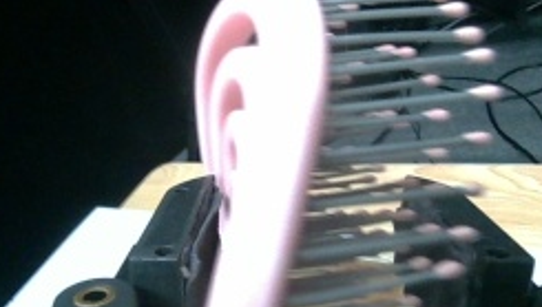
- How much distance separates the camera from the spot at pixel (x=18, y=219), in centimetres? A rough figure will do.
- Roughly 107 centimetres.
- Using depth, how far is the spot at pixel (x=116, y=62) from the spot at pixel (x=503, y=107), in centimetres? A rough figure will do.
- Roughly 107 centimetres.
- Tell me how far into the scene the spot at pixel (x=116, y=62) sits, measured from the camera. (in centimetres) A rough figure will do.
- Roughly 131 centimetres.
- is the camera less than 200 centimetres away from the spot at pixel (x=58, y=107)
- Yes.
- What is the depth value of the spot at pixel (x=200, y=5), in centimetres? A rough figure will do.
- Roughly 141 centimetres.
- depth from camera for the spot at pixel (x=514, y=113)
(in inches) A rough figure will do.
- Roughly 52 inches.
